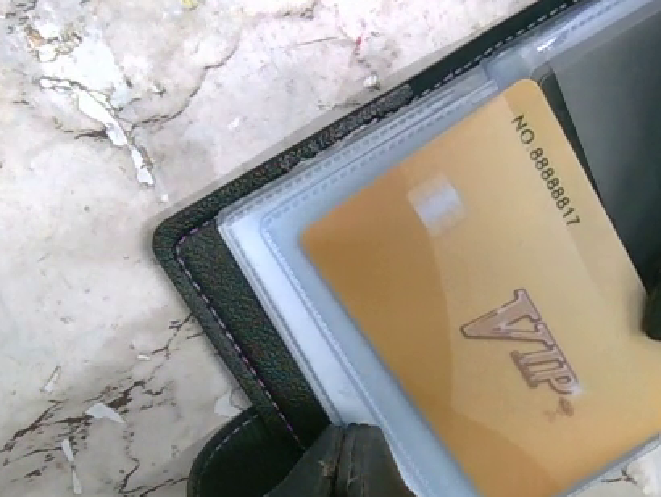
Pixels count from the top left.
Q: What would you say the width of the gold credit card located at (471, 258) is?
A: Roughly 54 mm
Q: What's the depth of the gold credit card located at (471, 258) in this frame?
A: Roughly 140 mm
